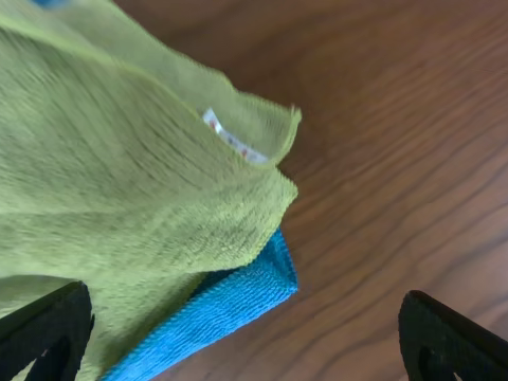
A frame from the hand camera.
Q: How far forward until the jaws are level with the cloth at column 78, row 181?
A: approx. 2.3 in
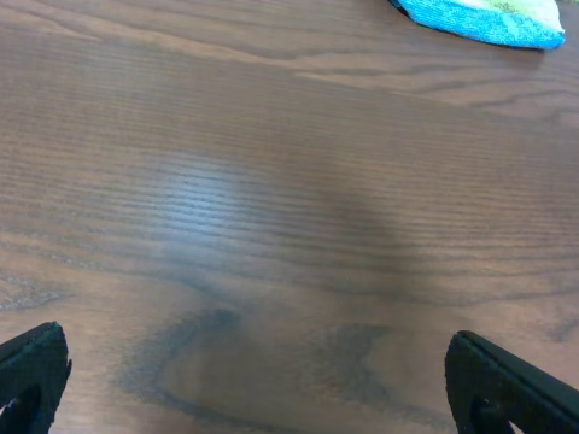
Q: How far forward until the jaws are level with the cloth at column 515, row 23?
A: approx. 12.3 in
